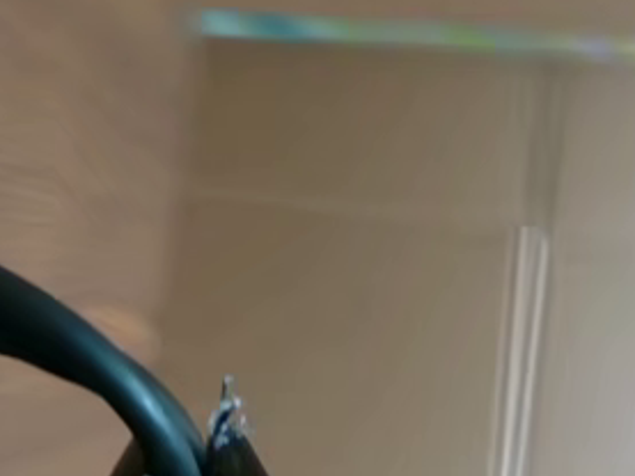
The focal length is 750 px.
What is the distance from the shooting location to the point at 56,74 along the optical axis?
0.607m

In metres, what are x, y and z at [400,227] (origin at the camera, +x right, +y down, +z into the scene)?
(0.094, -0.013, 0.914)

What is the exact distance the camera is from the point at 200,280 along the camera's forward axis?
929 millimetres

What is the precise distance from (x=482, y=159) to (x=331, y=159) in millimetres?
177

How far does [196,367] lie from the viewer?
3.022ft

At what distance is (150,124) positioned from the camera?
833 millimetres

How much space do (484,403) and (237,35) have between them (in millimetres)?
542

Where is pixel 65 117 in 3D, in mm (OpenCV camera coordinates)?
(-225, -107, 635)

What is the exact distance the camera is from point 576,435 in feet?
2.886

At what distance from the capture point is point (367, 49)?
0.941 metres

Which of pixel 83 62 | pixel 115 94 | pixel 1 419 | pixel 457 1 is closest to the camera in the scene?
pixel 1 419

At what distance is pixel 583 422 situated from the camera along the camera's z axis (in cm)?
88.1

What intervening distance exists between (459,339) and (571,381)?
12.6 centimetres

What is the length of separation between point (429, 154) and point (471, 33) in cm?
15.5

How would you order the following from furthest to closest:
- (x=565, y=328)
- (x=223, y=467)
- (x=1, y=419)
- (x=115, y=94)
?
(x=565, y=328), (x=115, y=94), (x=1, y=419), (x=223, y=467)

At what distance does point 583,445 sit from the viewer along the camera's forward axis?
0.879 metres

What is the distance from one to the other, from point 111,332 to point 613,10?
0.636 metres

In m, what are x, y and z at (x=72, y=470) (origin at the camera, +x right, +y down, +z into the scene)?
(-0.247, 0.234, 0.730)

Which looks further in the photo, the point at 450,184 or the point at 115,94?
the point at 450,184

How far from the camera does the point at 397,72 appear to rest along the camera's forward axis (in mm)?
934

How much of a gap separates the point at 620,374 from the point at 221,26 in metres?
0.628

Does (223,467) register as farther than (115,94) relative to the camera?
No

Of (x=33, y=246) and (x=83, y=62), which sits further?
(x=83, y=62)
